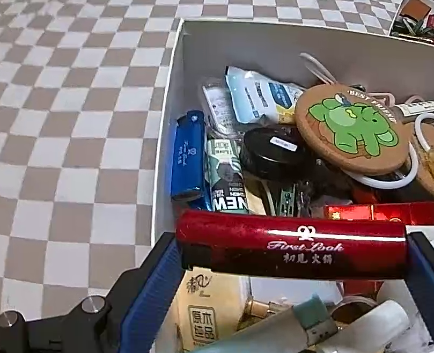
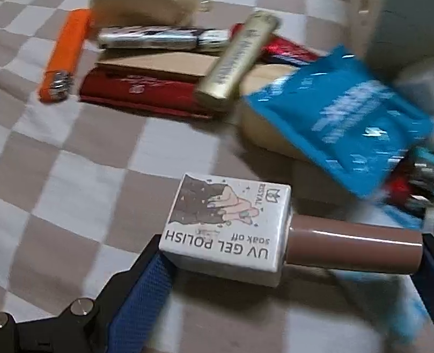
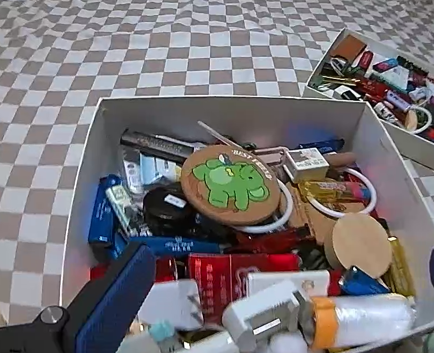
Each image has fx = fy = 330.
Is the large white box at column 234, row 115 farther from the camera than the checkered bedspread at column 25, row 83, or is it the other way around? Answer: The checkered bedspread, by depth.
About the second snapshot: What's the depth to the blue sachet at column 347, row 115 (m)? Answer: It's about 0.123 metres away.
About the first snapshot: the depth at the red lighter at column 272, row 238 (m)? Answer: 0.111 metres or so.
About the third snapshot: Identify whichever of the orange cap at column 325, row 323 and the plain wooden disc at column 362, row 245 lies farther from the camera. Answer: the plain wooden disc
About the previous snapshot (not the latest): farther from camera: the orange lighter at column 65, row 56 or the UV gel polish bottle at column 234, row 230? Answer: The orange lighter is the more distant one.
